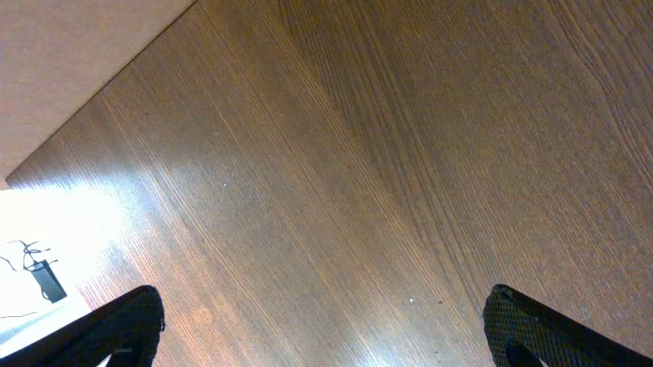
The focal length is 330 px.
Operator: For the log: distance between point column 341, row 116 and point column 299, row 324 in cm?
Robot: 21.1 cm
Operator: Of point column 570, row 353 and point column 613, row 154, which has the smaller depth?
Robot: point column 570, row 353
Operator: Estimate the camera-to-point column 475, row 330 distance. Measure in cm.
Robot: 29.8 cm
